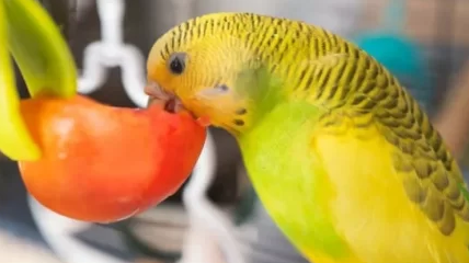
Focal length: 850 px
Tell me the distance from the viewpoint to the tomato at <107, 157>. (in centimeters)
Answer: I'd estimate 19.6 cm.
Measure the tomato at <107, 157> for me, longest side. (in centimeters)
Answer: Approximately 4.2 cm.
